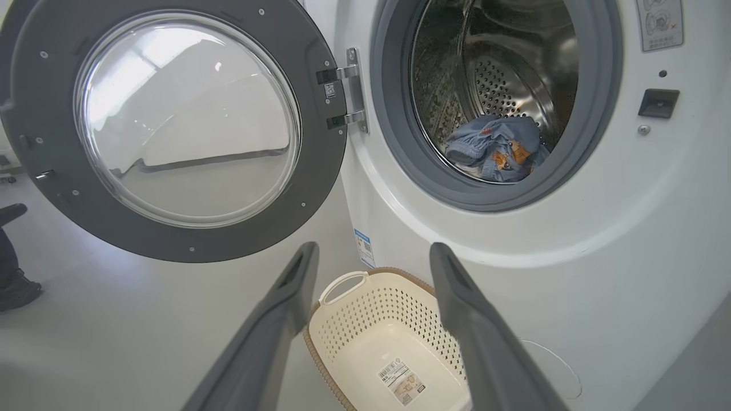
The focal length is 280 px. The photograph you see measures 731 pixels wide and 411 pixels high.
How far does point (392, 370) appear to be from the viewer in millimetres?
483

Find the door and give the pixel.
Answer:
(42, 114)

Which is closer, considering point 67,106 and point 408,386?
point 67,106

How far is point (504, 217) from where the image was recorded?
349mm

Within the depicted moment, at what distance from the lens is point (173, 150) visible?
378 mm

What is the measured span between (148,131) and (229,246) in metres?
0.209

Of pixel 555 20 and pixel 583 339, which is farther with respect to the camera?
pixel 555 20

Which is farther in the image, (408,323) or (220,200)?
(408,323)

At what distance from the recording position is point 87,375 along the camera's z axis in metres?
0.552

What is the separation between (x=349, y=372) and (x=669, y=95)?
54.6cm

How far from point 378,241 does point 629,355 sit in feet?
1.364

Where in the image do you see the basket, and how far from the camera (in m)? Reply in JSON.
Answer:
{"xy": [374, 319], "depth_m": 0.562}

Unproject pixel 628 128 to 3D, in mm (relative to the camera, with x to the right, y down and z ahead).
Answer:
(214, -63, 218)

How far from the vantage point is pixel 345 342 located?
536 millimetres

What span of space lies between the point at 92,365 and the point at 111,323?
0.398 ft

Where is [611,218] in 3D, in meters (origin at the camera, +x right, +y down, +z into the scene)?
(0.226, 0.012, 0.249)

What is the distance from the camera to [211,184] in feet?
1.369

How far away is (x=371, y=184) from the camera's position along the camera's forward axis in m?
0.521

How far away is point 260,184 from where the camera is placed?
1.469 feet

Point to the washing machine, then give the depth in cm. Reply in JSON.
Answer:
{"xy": [629, 200], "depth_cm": 23.4}
